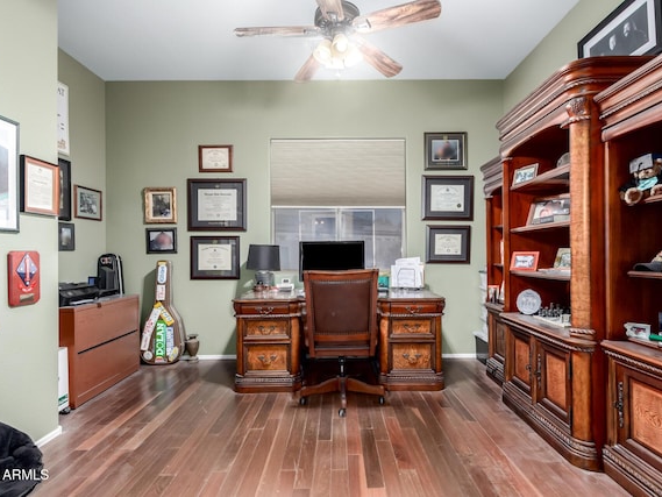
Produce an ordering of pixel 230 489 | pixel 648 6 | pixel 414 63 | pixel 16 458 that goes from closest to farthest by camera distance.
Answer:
pixel 16 458 → pixel 230 489 → pixel 648 6 → pixel 414 63

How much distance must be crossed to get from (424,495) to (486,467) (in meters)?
0.46

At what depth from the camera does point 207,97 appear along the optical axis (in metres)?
3.90

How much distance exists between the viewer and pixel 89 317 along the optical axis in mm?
2838

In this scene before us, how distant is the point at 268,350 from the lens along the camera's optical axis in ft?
9.83

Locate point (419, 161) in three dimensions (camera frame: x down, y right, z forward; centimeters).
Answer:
(-97, 98, 385)

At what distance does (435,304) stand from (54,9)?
11.1 ft

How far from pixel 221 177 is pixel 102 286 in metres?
1.60

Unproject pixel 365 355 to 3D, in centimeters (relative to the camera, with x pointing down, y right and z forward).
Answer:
(80, 26, 261)

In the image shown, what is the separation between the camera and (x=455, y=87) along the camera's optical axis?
3840 millimetres

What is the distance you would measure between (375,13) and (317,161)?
1.87 meters

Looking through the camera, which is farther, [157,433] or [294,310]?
[294,310]

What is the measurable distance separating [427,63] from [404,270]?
2103 mm

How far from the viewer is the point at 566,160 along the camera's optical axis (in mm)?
2194

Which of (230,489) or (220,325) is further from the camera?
(220,325)

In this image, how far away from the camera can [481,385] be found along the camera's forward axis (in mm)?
3038

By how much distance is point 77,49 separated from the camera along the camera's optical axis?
3.32 metres

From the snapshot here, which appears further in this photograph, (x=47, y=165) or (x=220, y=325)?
(x=220, y=325)

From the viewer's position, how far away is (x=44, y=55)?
2.22m

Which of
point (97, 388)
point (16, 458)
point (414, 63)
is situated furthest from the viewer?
point (414, 63)

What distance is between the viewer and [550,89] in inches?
81.0

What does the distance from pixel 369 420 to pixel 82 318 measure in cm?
232

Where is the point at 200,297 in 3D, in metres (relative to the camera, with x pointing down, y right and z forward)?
(0.54, -1.43, 3.88)
